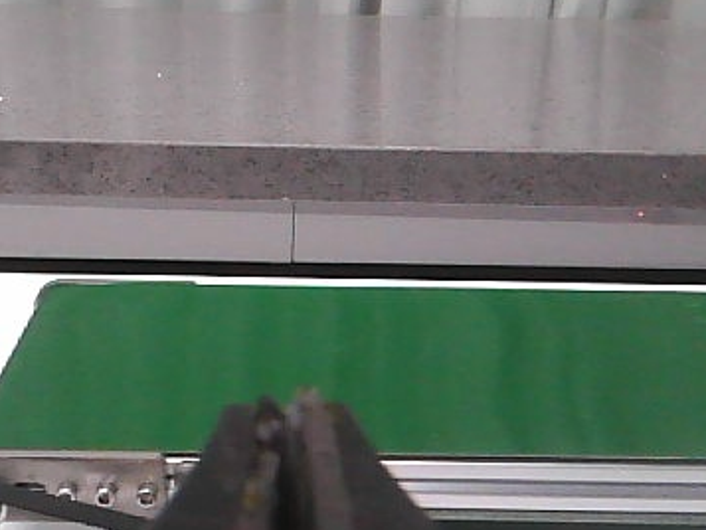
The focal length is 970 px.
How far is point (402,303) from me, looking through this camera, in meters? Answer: That's 0.483 m.
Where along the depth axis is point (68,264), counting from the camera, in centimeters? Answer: It's 67.3 cm away.
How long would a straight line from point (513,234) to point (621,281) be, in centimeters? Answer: Just about 8.6 cm.
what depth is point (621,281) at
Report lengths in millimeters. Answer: 702 mm or so.
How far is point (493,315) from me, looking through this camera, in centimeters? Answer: It's roughly 47.4 cm from the lens.
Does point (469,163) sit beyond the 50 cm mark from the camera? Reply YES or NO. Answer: YES.
